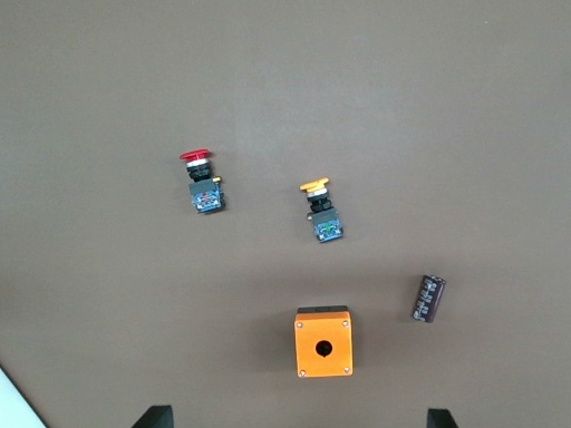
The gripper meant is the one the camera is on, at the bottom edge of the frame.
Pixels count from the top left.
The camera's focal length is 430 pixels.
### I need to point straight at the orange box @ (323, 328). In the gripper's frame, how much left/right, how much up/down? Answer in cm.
right: 0.3 centimeters; down: 7.0 centimeters

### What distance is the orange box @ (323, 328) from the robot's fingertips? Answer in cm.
about 39.2 centimeters

